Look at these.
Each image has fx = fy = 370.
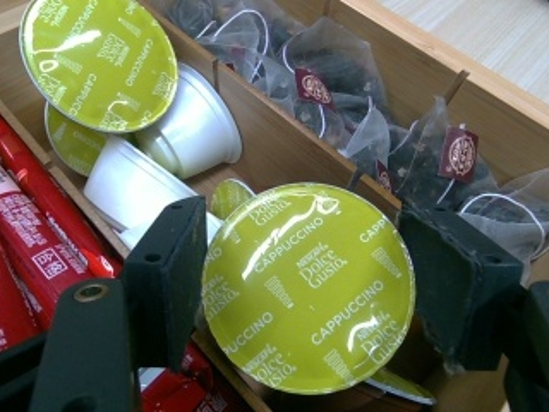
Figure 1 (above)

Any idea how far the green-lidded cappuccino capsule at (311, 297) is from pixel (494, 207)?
Close to 10.5 centimetres.
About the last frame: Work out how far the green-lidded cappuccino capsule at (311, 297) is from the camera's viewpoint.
It's 8.0 centimetres away.
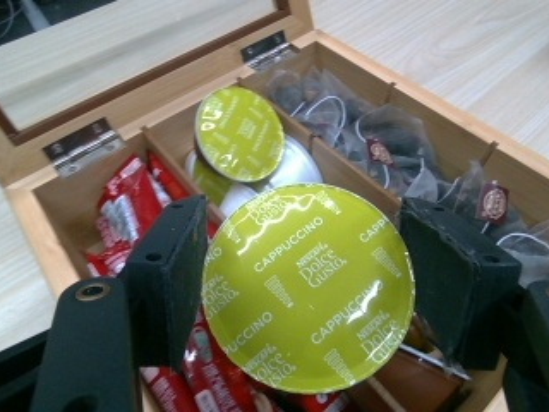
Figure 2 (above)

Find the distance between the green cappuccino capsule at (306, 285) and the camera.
Its depth is about 8.3 centimetres.
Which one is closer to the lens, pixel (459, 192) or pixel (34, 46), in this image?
Looks like pixel (459, 192).
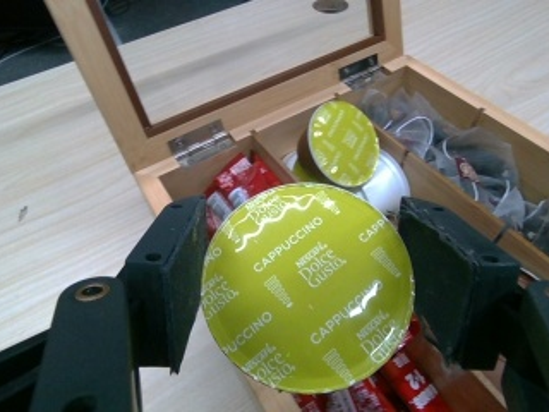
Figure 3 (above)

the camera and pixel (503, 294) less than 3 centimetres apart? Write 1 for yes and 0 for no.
0
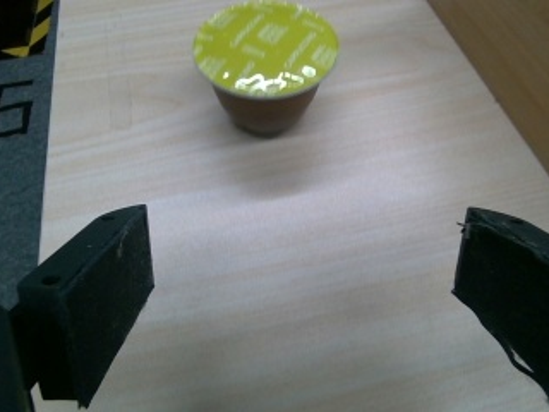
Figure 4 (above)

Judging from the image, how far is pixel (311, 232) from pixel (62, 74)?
I get 14.6 centimetres.
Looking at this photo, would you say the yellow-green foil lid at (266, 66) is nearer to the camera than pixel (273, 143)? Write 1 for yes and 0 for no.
1
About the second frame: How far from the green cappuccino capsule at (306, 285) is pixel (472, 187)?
I'd say 16.0 centimetres.
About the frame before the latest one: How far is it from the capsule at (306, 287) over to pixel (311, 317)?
0.6 centimetres or so.
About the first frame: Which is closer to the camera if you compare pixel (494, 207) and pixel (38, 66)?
Should be pixel (38, 66).
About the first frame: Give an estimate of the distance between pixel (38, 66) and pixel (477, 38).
Straight line: 29.3 centimetres.
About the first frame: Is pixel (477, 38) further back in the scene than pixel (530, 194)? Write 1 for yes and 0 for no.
1
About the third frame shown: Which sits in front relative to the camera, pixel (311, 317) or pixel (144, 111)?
I'd say pixel (311, 317).
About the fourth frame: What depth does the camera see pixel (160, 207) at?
It's about 14.2 centimetres away.
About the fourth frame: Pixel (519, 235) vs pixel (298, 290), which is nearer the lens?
It's pixel (519, 235).
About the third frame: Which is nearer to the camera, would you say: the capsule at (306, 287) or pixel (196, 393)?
The capsule at (306, 287) is the nearer one.
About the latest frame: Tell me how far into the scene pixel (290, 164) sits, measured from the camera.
Its depth is about 15.1 centimetres.
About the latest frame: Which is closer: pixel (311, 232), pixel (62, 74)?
Pixel (311, 232).
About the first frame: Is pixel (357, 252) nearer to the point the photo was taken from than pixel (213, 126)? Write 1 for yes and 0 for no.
1
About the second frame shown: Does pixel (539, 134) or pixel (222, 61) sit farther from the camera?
Pixel (539, 134), I'd say.
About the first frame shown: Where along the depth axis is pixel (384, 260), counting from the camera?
The depth is 8.5 centimetres.
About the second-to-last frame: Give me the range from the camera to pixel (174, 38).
24.0 centimetres.
